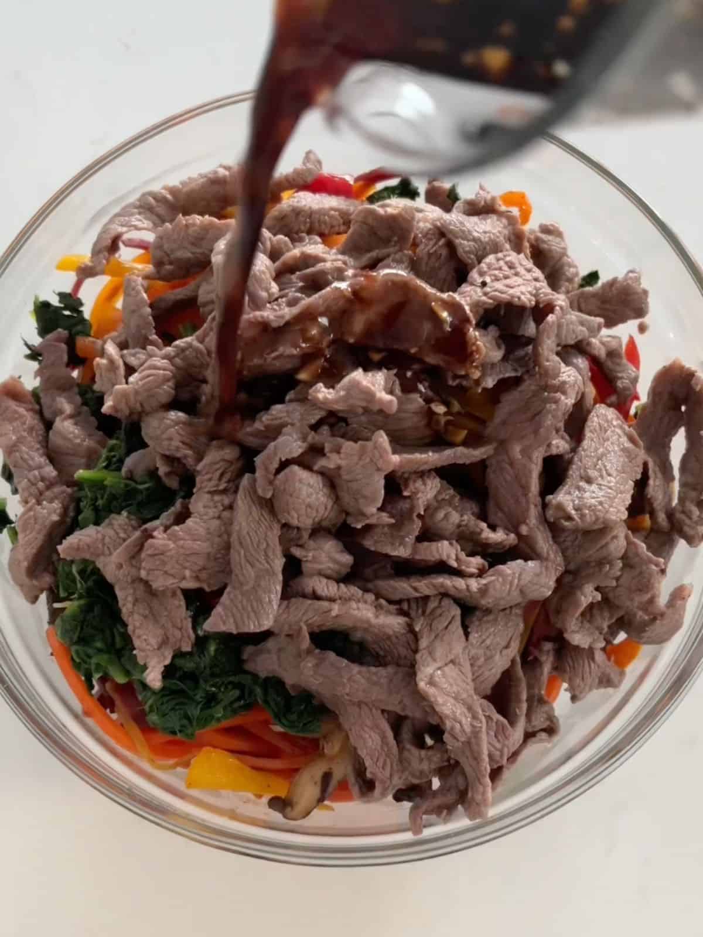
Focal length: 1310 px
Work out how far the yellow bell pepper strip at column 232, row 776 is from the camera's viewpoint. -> Approximately 43.1 cm.
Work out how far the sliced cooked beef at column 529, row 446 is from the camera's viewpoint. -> Approximately 39.6 cm.
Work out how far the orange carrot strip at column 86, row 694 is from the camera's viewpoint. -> Approximately 43.9 cm.
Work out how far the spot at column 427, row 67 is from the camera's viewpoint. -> Approximately 27.4 cm.
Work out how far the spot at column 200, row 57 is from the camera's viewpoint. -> Approximately 57.1 cm.
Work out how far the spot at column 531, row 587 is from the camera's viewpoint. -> Approximately 39.9 cm.
